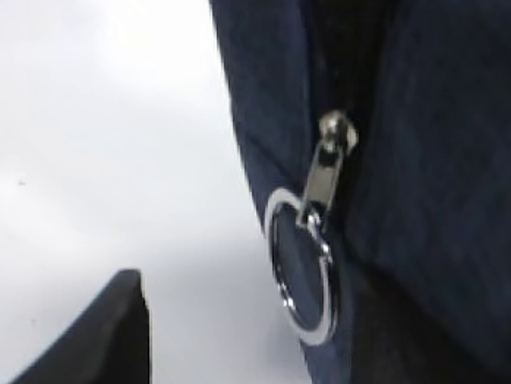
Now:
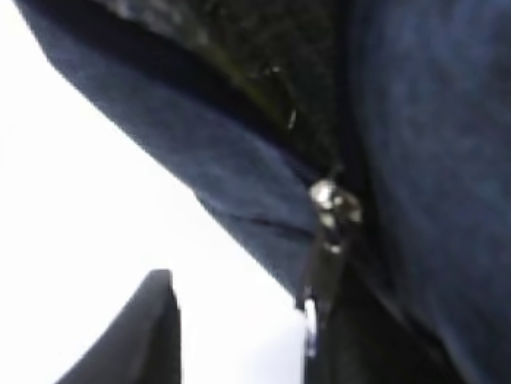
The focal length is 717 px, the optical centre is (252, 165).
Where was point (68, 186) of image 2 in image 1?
[52, 79]
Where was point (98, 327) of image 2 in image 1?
[57, 209]
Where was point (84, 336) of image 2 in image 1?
[40, 213]
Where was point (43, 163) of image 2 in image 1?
[30, 50]
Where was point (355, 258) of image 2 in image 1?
moved
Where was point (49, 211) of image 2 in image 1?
[27, 95]
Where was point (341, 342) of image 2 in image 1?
on the gripper
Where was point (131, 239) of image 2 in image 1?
[106, 143]
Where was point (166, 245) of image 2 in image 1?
[140, 157]
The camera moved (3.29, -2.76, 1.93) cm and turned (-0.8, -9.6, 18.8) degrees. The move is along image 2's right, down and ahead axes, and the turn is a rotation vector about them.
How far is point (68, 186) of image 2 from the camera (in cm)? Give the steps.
Same point in image 1: (52, 79)
Lens distortion: small
Corrected for the turn = (52, 79) rotated by (0.8, 9.6, -18.8) degrees = (157, 120)
Parallax in x = 157 − 68 = 89 px
Pixels from centre = 157 − 252 = -95 px
Depth = (focal length × move right − pixels from centre × move ahead) / parallax = (717 × 3.29 − (-95) × 1.93) / 89 = (2358.93 − (-183.35)) / 89 = 2542.28 / 89 = 28.6 cm
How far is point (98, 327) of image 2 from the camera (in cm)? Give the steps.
Same point in image 1: (57, 209)
Lens distortion: small
Corrected for the turn = (57, 209) rotated by (0.8, 9.6, -18.8) degrees = (202, 237)
Parallax in x = 202 − 98 = 104 px
Pixels from centre = 202 − 252 = -50 px
Depth = (focal length × move right − pixels from centre × move ahead) / parallax = (717 × 3.29 − (-50) × 1.93) / 104 = (2358.93 − (-96.5)) / 104 = 2455.43 / 104 = 23.6 cm
